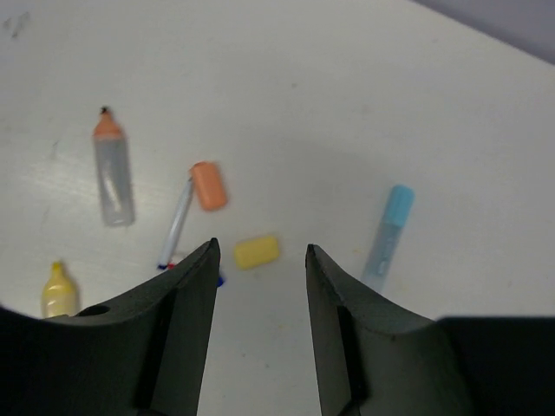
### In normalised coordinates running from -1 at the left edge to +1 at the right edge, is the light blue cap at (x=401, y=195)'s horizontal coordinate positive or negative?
positive

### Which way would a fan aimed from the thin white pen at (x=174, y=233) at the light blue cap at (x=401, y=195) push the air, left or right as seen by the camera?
right

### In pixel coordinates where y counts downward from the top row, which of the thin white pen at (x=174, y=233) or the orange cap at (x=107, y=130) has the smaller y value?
the orange cap

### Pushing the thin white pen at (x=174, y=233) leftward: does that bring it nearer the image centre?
no

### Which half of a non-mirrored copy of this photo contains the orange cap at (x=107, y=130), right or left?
left

